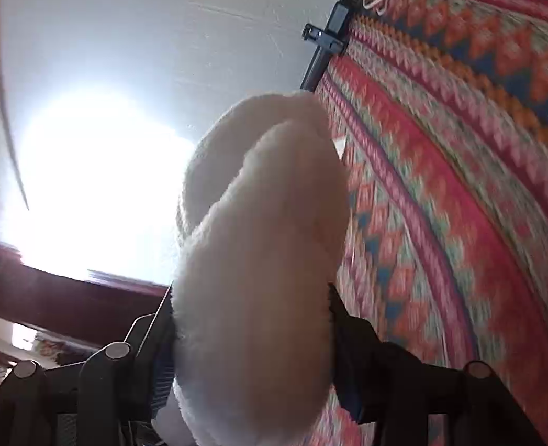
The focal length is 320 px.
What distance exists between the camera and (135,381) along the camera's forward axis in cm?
7.1

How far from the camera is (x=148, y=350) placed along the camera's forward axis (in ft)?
0.268

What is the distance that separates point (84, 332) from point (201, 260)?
1934 mm

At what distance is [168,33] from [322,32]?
337 mm

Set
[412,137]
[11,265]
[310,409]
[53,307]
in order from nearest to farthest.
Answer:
[310,409] → [412,137] → [11,265] → [53,307]

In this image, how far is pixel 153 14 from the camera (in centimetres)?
52.8

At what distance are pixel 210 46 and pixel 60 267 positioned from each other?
3.529 feet

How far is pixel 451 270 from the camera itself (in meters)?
0.205

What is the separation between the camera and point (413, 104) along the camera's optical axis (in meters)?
0.273

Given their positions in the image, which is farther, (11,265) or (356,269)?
(11,265)

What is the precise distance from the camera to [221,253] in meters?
0.102

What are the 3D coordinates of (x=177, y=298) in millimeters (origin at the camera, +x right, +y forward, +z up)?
(-32, 102, -25)

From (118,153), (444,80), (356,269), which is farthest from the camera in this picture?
(118,153)

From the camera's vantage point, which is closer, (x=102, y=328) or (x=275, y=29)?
(x=275, y=29)

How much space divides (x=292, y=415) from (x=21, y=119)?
0.964m

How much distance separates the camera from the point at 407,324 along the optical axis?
0.241 m

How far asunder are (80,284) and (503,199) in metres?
1.476

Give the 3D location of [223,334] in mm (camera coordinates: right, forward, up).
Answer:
(-15, 93, -34)

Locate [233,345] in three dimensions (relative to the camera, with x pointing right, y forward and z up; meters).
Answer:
(-0.012, 0.092, -0.037)

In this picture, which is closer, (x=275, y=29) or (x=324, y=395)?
(x=324, y=395)

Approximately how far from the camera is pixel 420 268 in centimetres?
24.1

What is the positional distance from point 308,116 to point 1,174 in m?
1.103

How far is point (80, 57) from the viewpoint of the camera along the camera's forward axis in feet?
1.875
